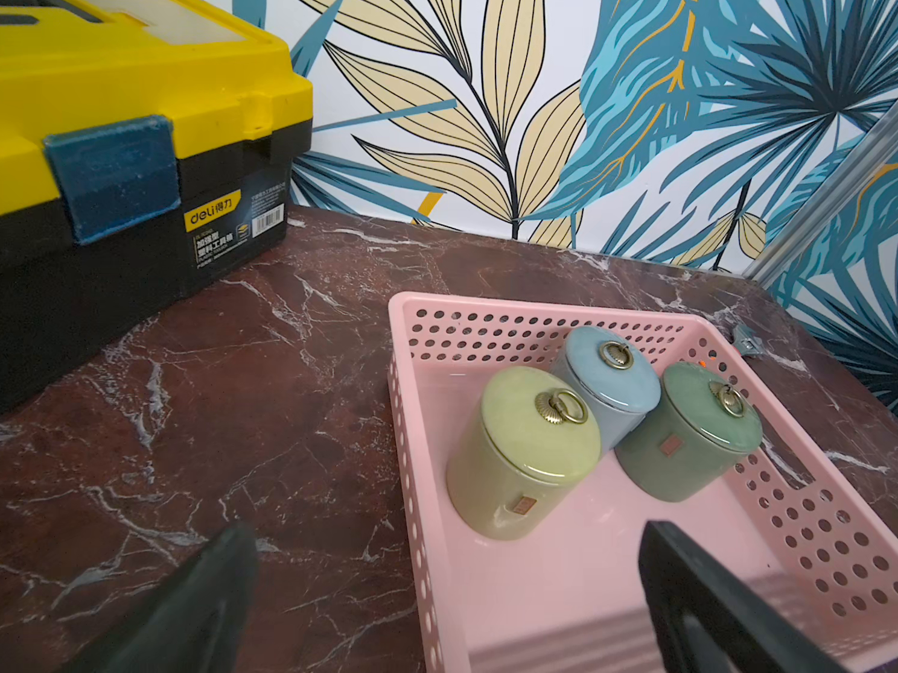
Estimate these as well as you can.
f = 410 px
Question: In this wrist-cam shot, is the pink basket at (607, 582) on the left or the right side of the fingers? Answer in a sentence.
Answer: To line up with the pink basket at (607, 582), the gripper must shift right.

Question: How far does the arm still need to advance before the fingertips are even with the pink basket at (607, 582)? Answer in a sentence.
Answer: Counting only the direction the gripper points, the pink basket at (607, 582) is ahead of the jaw tips by 112 mm.

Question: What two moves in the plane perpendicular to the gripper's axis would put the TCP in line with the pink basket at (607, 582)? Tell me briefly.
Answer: You'd move 114 mm to the right and 204 mm down.

